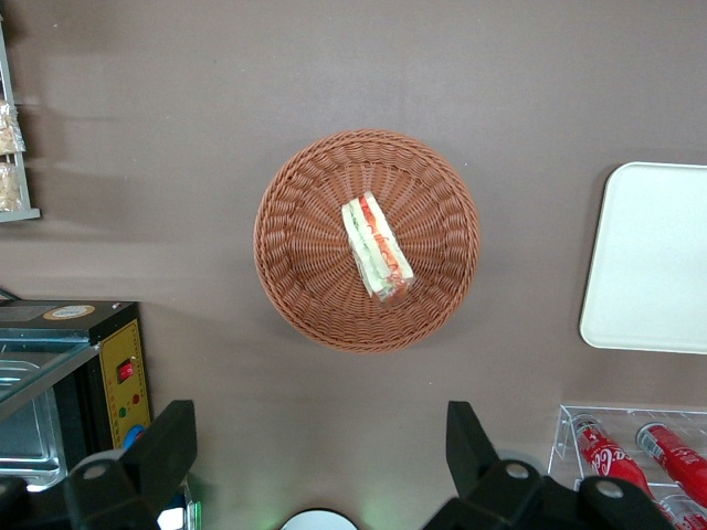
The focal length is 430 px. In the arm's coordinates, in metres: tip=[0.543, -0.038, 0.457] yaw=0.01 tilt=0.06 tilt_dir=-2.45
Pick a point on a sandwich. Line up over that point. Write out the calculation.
Sandwich: pixel (376, 248)
Going straight down, the gripper lands at: (359, 251)
Offset right in the image ≈ 0.020 m
Offset up in the image ≈ 0.005 m
Image right, in the arm's axes = (cos(yaw), sin(yaw)) = (cos(0.01), sin(0.01)) = (1.000, 0.010)
Image up, in the arm's axes = (-sin(yaw), cos(yaw)) = (-0.010, 1.000)
Move = offset right × image right + offset up × image up = 0.020 × (1.000, 0.010) + 0.005 × (-0.010, 1.000) = (0.020, 0.005) m
Goal = tip + move = (0.543, -0.038) + (0.020, 0.005) = (0.563, -0.033) m
Length of the move = √(0.020² + 0.005²) = 0.021 m
Lined up to begin with (within 0.02 m)? 0.021 ≥ 0.02, so no
